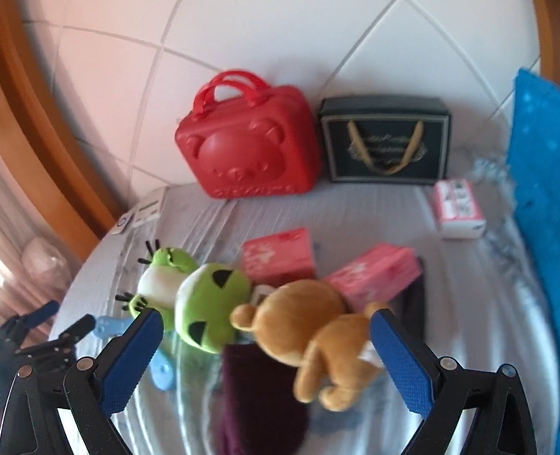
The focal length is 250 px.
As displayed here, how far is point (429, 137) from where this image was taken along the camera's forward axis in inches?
16.24

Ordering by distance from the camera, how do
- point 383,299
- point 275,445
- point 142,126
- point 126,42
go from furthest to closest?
point 142,126 → point 126,42 → point 383,299 → point 275,445

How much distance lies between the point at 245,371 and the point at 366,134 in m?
0.46

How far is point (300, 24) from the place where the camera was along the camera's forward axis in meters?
0.43

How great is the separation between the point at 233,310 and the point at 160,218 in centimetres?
45.8

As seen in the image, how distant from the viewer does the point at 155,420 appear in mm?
272

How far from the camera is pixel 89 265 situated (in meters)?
0.61

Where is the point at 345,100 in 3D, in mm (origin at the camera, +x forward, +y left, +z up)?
(497, -149, 284)

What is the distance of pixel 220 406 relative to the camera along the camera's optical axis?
28.1 cm

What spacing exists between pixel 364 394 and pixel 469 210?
339 mm

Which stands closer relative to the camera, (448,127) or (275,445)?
(275,445)

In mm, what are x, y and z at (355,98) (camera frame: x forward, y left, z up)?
(491, -171, 286)

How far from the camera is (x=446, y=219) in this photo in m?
0.36

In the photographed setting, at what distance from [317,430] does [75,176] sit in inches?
39.44

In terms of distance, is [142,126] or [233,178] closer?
[233,178]

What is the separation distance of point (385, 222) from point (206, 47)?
56.5cm

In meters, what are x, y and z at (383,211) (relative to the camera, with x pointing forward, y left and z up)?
(0.473, -0.207, 0.033)

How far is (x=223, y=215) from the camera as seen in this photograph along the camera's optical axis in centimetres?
58.9

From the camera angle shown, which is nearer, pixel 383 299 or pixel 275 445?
pixel 275 445

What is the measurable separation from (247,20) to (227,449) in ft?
2.55

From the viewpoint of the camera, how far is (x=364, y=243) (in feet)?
1.41

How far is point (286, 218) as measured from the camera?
528 mm

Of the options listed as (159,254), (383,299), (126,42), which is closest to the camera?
(383,299)
